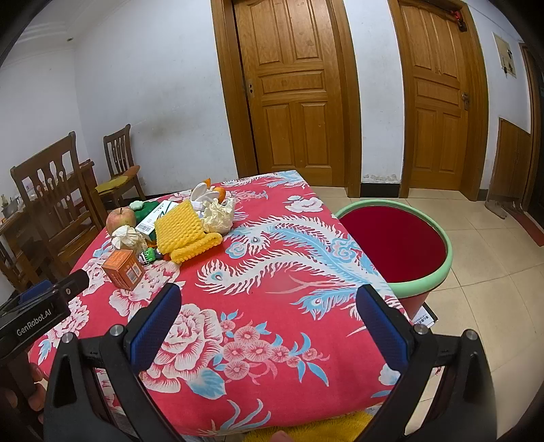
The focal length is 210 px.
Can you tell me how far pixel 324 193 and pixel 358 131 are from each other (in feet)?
1.971

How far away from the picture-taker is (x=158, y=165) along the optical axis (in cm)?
175.5

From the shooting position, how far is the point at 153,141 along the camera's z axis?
162.4 cm

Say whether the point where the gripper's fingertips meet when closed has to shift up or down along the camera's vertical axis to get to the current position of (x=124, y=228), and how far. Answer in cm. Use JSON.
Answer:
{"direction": "up", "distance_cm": 3.0}

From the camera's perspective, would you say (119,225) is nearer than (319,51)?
Yes

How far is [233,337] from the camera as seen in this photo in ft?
0.597

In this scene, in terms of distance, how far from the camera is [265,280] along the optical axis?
244 mm

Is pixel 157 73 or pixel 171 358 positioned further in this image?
pixel 157 73

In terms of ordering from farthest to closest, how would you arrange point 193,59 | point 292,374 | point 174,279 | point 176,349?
point 193,59
point 174,279
point 176,349
point 292,374

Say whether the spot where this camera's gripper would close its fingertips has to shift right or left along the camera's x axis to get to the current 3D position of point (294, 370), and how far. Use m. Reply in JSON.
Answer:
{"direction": "right", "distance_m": 0.020}

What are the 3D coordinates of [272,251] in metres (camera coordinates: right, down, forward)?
(0.004, 0.037, 0.291)

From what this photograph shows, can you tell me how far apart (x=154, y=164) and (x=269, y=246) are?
1936mm

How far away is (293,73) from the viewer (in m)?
1.360

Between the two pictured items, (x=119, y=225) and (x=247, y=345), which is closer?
(x=247, y=345)

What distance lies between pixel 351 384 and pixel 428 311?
453mm

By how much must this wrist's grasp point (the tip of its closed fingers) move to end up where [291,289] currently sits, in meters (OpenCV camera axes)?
(0.023, 0.036, 0.097)

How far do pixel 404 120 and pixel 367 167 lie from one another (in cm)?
49.0

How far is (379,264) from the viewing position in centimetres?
46.8

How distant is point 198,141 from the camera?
158.2 centimetres

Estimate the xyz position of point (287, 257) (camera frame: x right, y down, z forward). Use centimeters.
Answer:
(2.4, 4.4, 27.4)

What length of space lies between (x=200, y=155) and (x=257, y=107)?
64.5cm

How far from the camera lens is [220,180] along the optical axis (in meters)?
1.755

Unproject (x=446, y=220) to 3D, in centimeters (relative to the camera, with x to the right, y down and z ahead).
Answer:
(131.1, -3.0, 113.4)

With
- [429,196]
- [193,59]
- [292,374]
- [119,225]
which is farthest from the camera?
[429,196]

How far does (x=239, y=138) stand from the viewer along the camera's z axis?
1.555m

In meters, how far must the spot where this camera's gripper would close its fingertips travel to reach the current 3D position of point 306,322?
0.089

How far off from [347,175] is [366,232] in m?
1.270
